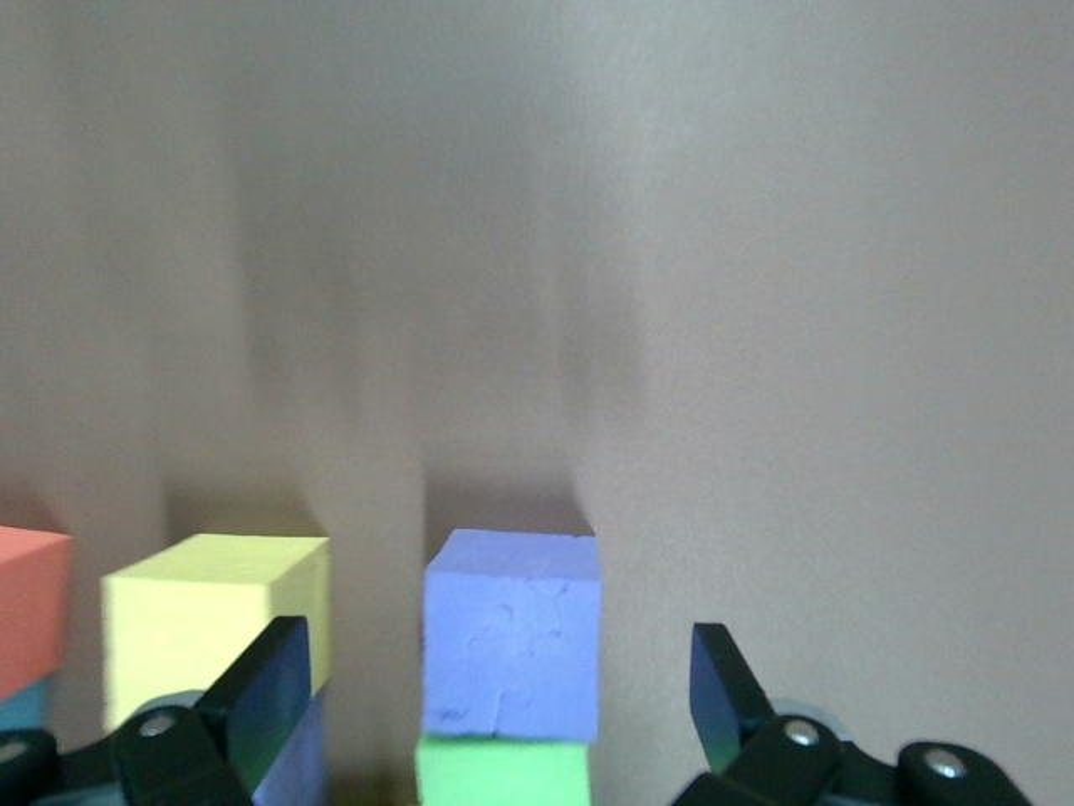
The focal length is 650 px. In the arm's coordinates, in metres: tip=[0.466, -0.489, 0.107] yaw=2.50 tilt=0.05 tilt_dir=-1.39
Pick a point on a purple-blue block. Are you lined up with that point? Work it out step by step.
Purple-blue block: pixel (512, 596)
Where the gripper would land: (517, 588)
Gap right in the picture ~ -0.002 m
Gap up in the picture ~ -0.003 m
Picture right, in the arm's axes = (cos(yaw), sin(yaw)) = (cos(2.50), sin(2.50)) = (-0.801, 0.598)
Picture up, in the arm's axes = (-sin(yaw), cos(yaw)) = (-0.598, -0.801)
Move = gap right * picture right + gap up * picture up = -0.002 * (-0.801, 0.598) + (-0.003) * (-0.598, -0.801) = (0.003, 0.001) m
New position = tip + move = (0.466, -0.489) + (0.003, 0.001) = (0.469, -0.488) m
Distance to move = sqrt(0.003**2 + 0.001**2) = 0.003 m
Lined up (within 0.02 m)? 0.003 < 0.02, so yes
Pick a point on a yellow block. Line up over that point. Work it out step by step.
Yellow block: pixel (185, 608)
Where the gripper would land: (517, 588)
Gap right in the picture ~ -0.117 m
Gap up in the picture ~ -0.007 m
Picture right, in the arm's axes = (cos(yaw), sin(yaw)) = (cos(2.50), sin(2.50)) = (-0.801, 0.598)
Picture up, in the arm's axes = (-sin(yaw), cos(yaw)) = (-0.598, -0.801)
Move = gap right * picture right + gap up * picture up = -0.117 * (-0.801, 0.598) + (-0.007) * (-0.598, -0.801) = (0.098, -0.064) m
New position = tip + move = (0.466, -0.489) + (0.098, -0.064) = (0.564, -0.553) m
Distance to move = sqrt(0.098**2 + (-0.064)**2) = 0.117 m
Already lined up (within 0.02 m)? 0.117 >= 0.02, so no
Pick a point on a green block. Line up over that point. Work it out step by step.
Green block: pixel (460, 771)
Where the gripper would land: (517, 588)
Gap right in the picture ~ -0.020 m
Gap up in the picture ~ -0.061 m
Picture right, in the arm's axes = (cos(yaw), sin(yaw)) = (cos(2.50), sin(2.50)) = (-0.801, 0.598)
Picture up, in the arm's axes = (-sin(yaw), cos(yaw)) = (-0.598, -0.801)
Move = gap right * picture right + gap up * picture up = -0.020 * (-0.801, 0.598) + (-0.061) * (-0.598, -0.801) = (0.052, 0.037) m
New position = tip + move = (0.466, -0.489) + (0.052, 0.037) = (0.518, -0.452) m
Distance to move = sqrt(0.052**2 + 0.037**2) = 0.064 m
Already lined up (within 0.02 m)? 0.064 >= 0.02, so no
